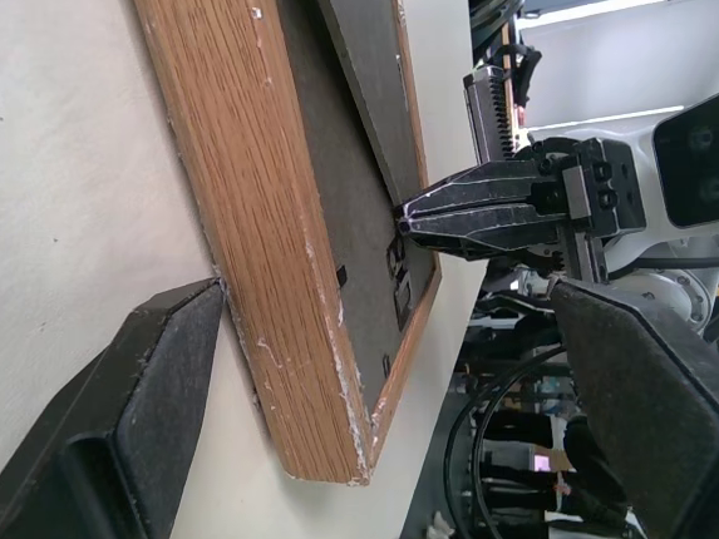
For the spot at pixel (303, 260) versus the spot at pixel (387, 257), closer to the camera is the spot at pixel (303, 260).
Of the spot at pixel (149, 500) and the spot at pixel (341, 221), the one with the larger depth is the spot at pixel (341, 221).
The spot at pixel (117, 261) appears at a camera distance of 85 mm.
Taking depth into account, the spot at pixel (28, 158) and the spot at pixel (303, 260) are 50 mm apart.
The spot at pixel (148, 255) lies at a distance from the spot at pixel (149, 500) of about 44 mm.
